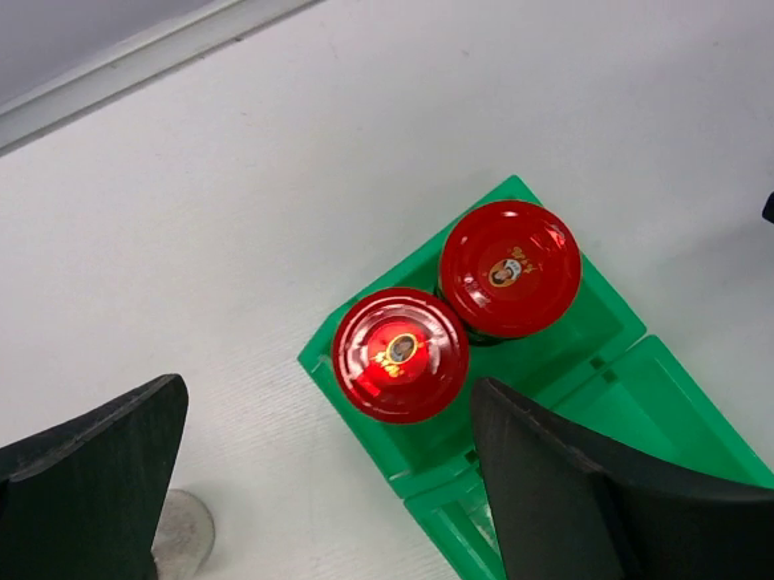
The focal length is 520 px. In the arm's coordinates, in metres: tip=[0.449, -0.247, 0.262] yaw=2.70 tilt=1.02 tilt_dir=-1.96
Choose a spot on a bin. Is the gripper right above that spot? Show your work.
Bin: pixel (671, 398)
Going straight down, the gripper lands at: (355, 391)
Gap right in the image: about 0.181 m
Gap up in the image: about -0.004 m
Image right, in the arm's axes = (cos(yaw), sin(yaw)) = (cos(2.70), sin(2.70)) = (-0.904, 0.427)
Image up, in the arm's axes = (-sin(yaw), cos(yaw)) = (-0.427, -0.904)
Move = gap right * image right + gap up * image up = 0.181 * (-0.904, 0.427) + (-0.004) * (-0.427, -0.904) = (-0.162, 0.081) m
New position = tip + move = (0.449, -0.247) + (-0.162, 0.081) = (0.287, -0.166) m
Length of the move = sqrt((-0.162)^2 + 0.081^2) = 0.181 m
Lined up (within 0.02 m)? 0.181 >= 0.02, so no
